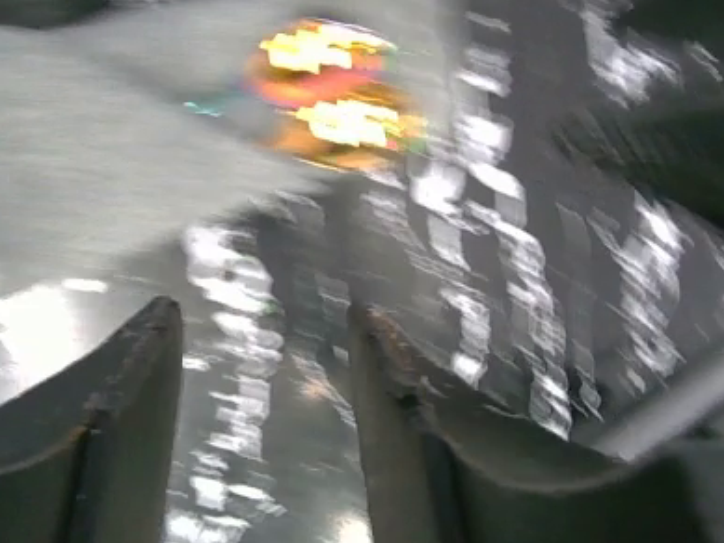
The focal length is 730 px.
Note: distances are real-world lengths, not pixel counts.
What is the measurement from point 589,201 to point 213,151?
0.274 metres

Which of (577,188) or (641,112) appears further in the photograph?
(577,188)

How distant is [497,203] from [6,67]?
0.888ft

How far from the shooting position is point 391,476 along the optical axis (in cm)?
9.7

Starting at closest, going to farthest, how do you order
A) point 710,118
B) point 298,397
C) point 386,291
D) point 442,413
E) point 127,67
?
point 442,413, point 710,118, point 127,67, point 298,397, point 386,291

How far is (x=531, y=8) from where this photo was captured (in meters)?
0.411

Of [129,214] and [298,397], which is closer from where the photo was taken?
[129,214]

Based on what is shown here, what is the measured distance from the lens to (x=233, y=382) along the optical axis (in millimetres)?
323

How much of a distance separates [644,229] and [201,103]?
0.340 m

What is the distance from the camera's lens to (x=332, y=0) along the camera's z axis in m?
0.307

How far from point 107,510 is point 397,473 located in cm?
3.5

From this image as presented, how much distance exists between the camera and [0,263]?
0.227 meters

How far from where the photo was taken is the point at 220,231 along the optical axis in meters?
0.309

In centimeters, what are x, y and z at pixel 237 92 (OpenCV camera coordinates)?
(-5.1, -7.3, 28.6)

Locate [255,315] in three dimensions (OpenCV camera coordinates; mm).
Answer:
(-48, 19, 325)

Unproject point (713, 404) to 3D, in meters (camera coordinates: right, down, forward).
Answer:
(0.260, 0.098, 0.577)

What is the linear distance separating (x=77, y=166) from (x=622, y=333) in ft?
1.254

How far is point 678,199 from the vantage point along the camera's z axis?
0.228 m

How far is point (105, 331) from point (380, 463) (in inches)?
8.09

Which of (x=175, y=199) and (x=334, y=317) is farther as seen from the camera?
(x=334, y=317)

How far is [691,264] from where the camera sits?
0.546 meters

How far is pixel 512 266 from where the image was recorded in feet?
1.401

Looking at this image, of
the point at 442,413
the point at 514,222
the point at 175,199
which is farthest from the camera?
the point at 514,222
